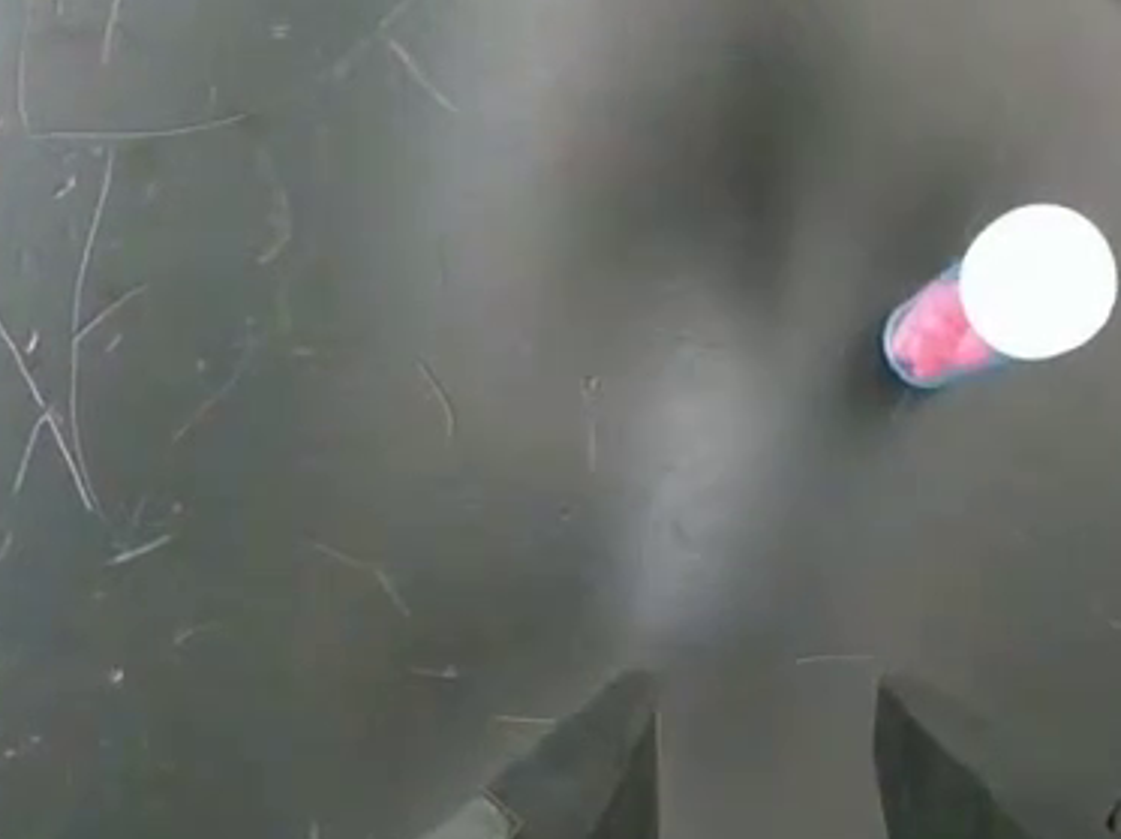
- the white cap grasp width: 3 cm
